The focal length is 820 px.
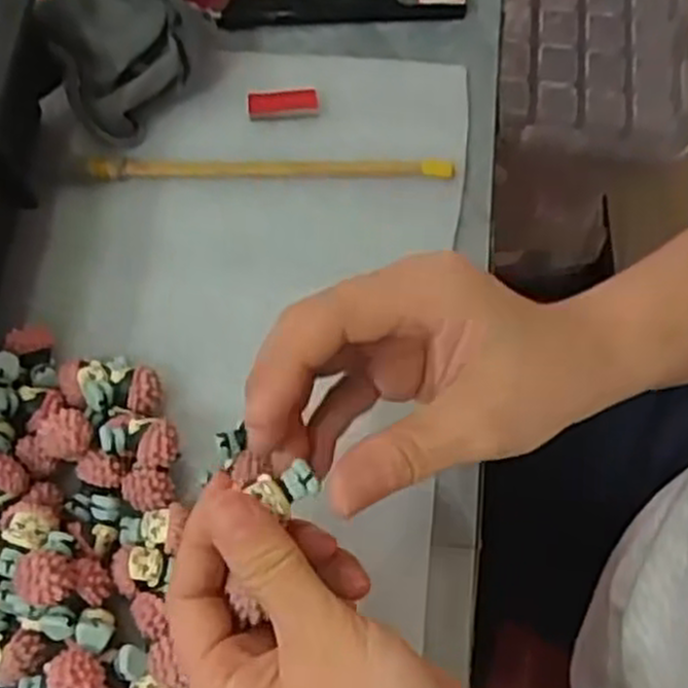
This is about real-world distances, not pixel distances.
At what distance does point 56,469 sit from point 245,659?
0.435 feet

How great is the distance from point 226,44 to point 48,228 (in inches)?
5.12

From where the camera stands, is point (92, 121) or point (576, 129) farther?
point (576, 129)

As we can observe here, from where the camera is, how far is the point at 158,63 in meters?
0.395

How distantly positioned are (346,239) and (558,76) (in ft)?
1.807

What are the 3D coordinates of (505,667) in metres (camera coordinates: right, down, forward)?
(0.126, 0.253, 0.614)

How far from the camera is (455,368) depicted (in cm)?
25.6

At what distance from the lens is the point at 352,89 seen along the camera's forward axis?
414mm

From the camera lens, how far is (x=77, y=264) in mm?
380

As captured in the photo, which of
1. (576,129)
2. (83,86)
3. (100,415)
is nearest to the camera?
(100,415)

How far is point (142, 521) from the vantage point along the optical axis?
1.027 feet

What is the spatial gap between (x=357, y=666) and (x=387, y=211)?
23.1cm

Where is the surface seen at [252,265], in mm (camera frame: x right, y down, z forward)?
(-42, -34, 382)

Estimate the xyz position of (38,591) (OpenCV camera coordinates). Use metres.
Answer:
(-0.106, 0.086, 0.276)

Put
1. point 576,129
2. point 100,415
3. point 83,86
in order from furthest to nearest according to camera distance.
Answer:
point 576,129 > point 83,86 > point 100,415

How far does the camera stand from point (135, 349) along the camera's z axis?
1.182ft

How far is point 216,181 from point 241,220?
23 mm

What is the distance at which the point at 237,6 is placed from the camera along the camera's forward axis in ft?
1.434

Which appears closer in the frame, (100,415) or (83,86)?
(100,415)

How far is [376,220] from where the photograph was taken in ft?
1.275

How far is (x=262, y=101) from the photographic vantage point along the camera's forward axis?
0.409 metres

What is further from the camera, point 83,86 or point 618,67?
point 618,67

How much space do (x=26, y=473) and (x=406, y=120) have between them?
23.3 centimetres
